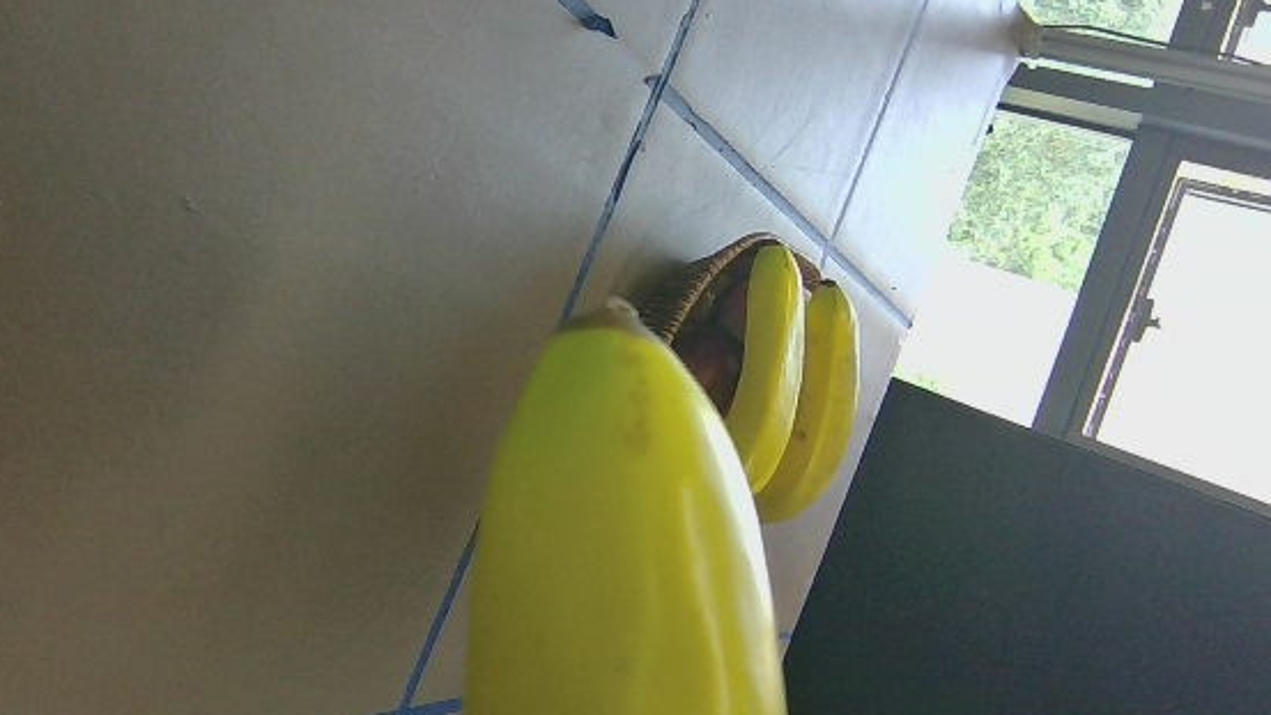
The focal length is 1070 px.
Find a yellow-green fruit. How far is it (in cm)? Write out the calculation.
Pixel: (814, 456)
Edge pixels: (790, 518), (847, 302)
Size in pixels = √((847 − 790)² + (518 − 302)²) = 223 px
Physical size ≈ 15.2 cm
Distance = focal length × physical size / size in pixels = 1070 × 15.2 / 223 = 72.9 cm
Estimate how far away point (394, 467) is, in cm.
53.7
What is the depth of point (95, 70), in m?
0.34
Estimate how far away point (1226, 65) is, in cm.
119.8
